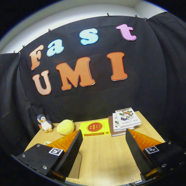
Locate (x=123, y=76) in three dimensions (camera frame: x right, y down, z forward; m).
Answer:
(0.279, -0.179, 0.742)

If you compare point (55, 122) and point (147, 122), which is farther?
point (55, 122)

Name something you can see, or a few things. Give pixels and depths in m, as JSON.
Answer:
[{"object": "plush penguin", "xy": [45, 123], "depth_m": 0.703}, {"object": "yellow book", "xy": [94, 128], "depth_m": 0.626}, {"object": "yellow soft toy", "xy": [66, 127], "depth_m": 0.621}]

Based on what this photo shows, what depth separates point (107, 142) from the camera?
18.88 inches

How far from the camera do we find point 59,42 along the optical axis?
70.1 cm

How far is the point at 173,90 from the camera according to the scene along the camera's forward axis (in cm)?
56.5

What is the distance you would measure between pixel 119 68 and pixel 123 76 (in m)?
0.088

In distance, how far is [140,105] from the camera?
79.2cm

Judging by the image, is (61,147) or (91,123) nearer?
(61,147)

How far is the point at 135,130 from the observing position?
50.6cm

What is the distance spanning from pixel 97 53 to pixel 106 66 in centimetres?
16.5

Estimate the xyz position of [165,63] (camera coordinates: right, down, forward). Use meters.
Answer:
(0.758, -0.381, 0.605)

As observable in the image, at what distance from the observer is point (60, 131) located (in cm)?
59.9

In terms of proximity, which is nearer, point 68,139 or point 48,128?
point 68,139

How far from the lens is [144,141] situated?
0.079 m

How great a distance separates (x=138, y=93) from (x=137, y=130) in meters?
0.435

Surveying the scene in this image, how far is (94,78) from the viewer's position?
78.1 cm

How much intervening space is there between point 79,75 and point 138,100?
0.669 meters
